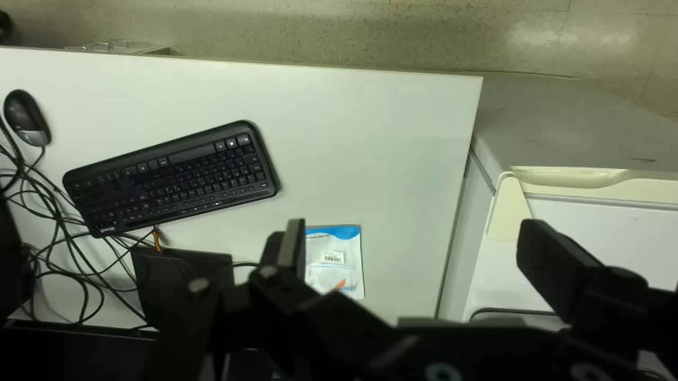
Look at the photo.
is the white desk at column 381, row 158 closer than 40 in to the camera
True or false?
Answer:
True.
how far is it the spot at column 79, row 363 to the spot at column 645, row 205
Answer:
About 41.3 in apart.
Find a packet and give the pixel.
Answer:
column 333, row 259
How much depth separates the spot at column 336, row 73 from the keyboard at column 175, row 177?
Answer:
Close to 4.3 in.
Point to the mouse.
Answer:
column 26, row 117
